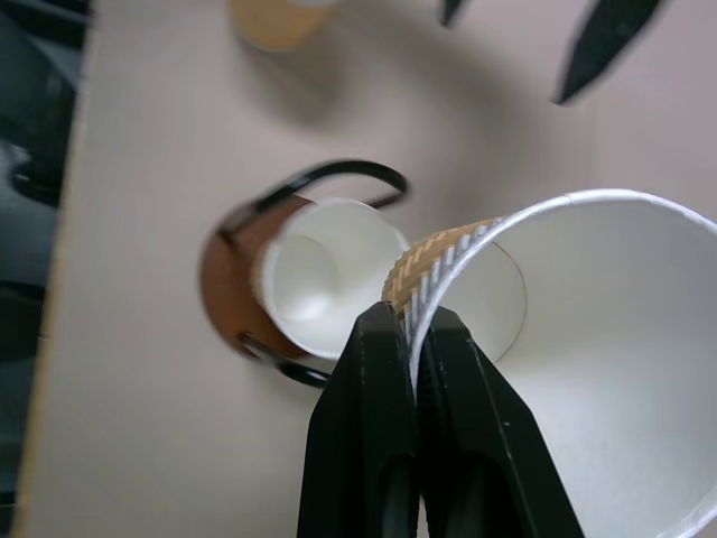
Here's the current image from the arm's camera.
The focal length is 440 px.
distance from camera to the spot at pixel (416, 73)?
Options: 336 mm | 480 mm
336 mm
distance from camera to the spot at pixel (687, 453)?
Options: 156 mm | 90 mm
90 mm
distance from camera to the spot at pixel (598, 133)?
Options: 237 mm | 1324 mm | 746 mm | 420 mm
420 mm
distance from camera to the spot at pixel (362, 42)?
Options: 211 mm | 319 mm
319 mm
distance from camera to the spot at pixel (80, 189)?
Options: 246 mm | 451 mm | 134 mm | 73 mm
246 mm
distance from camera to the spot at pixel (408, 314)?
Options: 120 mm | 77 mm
77 mm
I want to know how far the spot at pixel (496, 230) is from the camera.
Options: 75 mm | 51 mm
75 mm
